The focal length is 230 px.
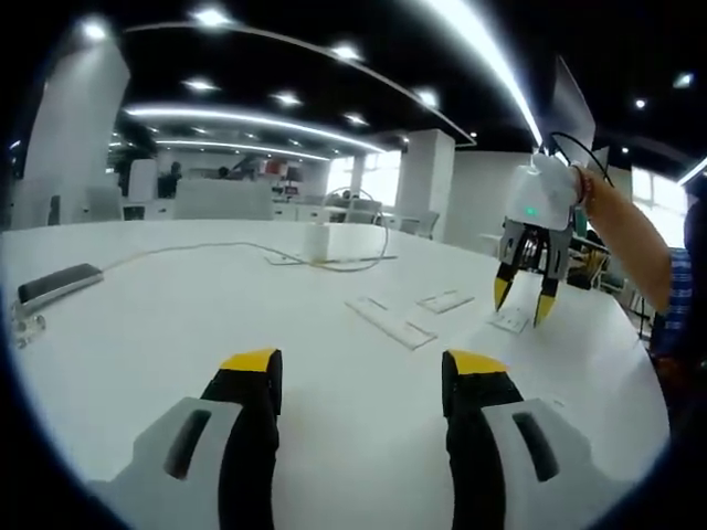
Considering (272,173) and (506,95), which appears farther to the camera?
(272,173)

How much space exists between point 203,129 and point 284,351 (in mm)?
5512

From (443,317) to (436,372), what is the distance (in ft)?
0.356

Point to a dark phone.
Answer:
(55, 283)

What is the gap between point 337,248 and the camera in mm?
575

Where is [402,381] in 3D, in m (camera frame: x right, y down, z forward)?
(0.030, 0.088, 0.152)

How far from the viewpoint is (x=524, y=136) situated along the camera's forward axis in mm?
2830

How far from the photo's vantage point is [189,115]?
9.803 feet

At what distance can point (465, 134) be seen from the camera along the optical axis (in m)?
3.444

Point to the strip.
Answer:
(387, 324)

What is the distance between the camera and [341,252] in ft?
1.801

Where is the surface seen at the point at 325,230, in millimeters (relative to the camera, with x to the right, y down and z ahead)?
(-65, -52, 414)

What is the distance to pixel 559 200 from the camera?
0.512 ft

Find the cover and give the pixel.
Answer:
(508, 321)

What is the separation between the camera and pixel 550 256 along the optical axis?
20.6cm

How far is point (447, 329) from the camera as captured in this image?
0.766 ft

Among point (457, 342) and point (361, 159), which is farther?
point (361, 159)

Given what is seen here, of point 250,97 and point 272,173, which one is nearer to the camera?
point 250,97

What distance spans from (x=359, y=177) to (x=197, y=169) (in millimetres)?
4003
